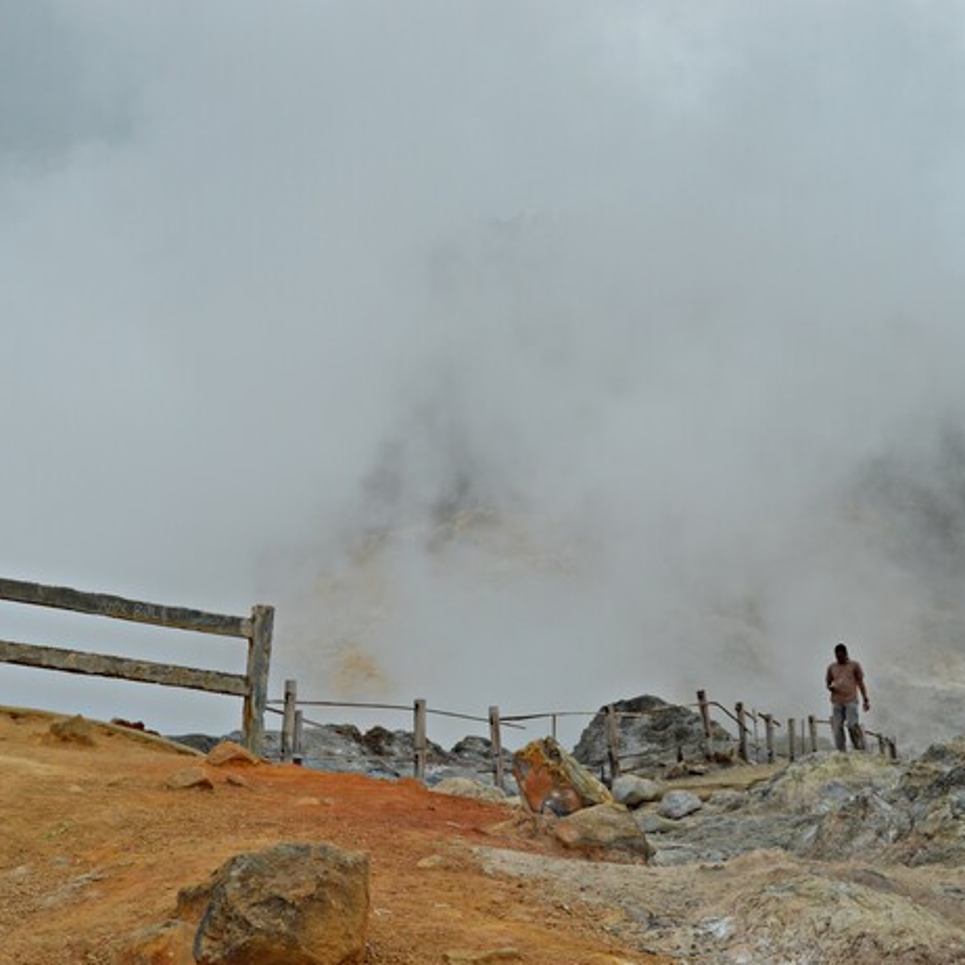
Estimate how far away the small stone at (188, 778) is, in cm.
989.1
